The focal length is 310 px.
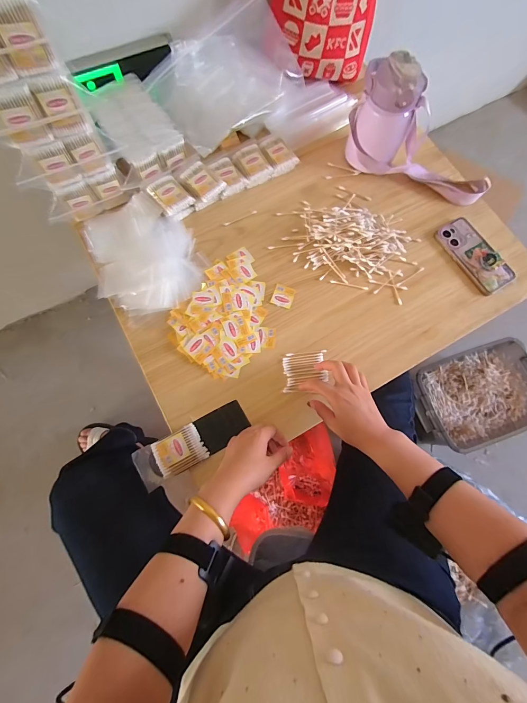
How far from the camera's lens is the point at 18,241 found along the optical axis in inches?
43.86

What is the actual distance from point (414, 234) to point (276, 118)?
15.34 inches

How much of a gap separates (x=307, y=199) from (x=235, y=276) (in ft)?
0.740

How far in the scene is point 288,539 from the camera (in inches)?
21.01

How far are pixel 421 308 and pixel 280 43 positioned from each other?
1.966 ft

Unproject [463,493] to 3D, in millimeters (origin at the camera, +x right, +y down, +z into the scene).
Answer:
(221, 157, 341)

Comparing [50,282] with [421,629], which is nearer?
[421,629]

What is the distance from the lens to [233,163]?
62.0 centimetres

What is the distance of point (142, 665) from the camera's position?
0.829 feet

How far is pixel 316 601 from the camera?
261 millimetres

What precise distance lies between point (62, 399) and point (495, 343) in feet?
4.499

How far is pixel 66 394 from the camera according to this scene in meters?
0.995

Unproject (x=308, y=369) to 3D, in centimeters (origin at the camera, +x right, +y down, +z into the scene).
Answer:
(7.7, 3.1, 53.0)

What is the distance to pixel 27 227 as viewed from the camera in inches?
45.44

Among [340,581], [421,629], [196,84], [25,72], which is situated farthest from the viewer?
[196,84]

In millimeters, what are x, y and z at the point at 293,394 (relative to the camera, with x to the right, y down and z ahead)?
(52, 74, 525)

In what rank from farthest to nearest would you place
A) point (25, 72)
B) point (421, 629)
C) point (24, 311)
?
point (24, 311) > point (25, 72) > point (421, 629)

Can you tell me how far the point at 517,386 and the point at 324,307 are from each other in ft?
2.440

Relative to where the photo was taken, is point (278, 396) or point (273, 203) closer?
point (278, 396)

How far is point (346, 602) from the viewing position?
0.827 ft

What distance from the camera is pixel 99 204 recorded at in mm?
587

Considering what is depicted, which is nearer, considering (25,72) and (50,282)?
(25,72)

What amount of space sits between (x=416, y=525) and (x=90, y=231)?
2.238 feet
